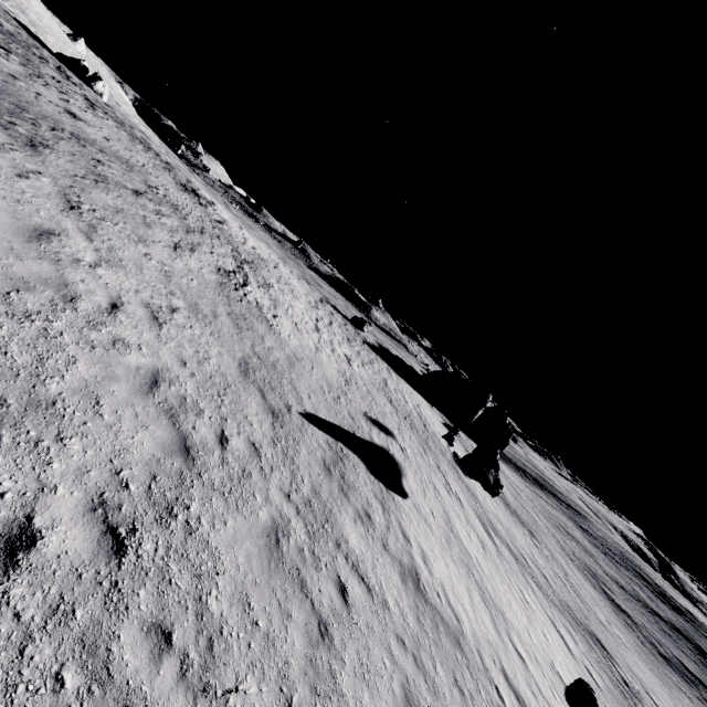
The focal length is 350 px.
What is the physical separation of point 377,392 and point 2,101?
2113 centimetres

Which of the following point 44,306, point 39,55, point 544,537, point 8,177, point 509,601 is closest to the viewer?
point 44,306

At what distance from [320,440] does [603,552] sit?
76.7 meters

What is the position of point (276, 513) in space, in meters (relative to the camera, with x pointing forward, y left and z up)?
(7.66, 1.66, -3.46)

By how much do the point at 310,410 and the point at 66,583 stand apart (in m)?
9.54

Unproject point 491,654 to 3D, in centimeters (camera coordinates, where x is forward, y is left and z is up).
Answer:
(1119, -435, -953)

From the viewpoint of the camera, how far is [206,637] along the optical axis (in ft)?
15.5

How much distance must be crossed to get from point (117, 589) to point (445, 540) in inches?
542

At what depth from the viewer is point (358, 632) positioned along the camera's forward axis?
7047 mm

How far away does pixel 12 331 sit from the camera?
564cm

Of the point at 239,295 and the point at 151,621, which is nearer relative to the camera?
the point at 151,621

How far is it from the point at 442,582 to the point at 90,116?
25.2 meters

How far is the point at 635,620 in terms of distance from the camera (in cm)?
4156

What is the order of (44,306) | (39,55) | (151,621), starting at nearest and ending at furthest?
(151,621) < (44,306) < (39,55)

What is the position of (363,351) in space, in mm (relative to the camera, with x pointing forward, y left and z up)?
(31031, -921, 145)

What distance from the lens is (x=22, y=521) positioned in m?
4.07

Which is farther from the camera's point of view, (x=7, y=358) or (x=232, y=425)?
(x=232, y=425)

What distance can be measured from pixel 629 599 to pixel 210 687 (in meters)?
64.9

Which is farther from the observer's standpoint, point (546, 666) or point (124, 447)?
point (546, 666)

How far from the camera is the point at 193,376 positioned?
346 inches

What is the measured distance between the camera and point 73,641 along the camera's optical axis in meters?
3.71

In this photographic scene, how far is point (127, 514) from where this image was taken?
16.7 ft

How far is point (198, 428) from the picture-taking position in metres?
7.57
